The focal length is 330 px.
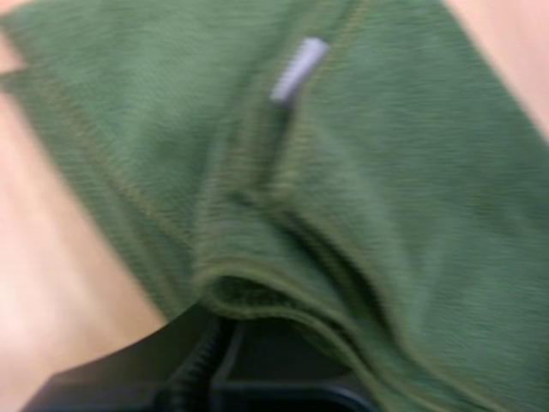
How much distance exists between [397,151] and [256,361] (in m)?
0.122

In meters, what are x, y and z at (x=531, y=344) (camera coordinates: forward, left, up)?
(0.154, -0.117, -0.065)

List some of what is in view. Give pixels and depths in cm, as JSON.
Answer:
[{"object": "towel", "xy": [343, 198], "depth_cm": 13.3}]

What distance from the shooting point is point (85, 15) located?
4.81 inches

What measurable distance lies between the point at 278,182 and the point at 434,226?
0.267 ft

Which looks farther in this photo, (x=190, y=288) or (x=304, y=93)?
(x=304, y=93)

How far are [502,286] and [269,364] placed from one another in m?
0.145

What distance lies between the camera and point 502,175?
0.543ft

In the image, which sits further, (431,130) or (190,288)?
(431,130)

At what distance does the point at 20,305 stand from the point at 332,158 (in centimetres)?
12.1

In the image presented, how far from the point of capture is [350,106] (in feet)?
0.483

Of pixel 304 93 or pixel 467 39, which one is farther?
pixel 467 39

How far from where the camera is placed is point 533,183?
0.169 m

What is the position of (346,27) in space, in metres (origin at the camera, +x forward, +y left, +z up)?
(0.150, -0.030, 0.080)

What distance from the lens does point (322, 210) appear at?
12.8cm

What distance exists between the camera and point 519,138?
0.560 ft

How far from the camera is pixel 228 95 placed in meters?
0.134

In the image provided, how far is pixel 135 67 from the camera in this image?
125 millimetres
